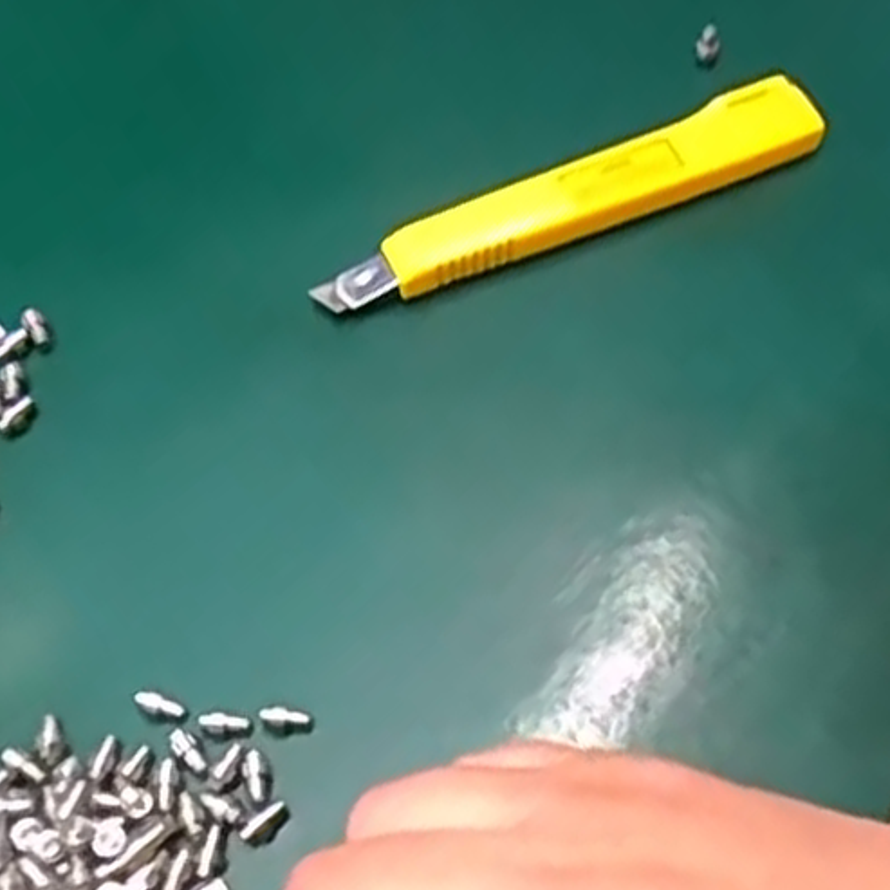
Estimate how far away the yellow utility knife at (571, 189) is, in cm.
30.8
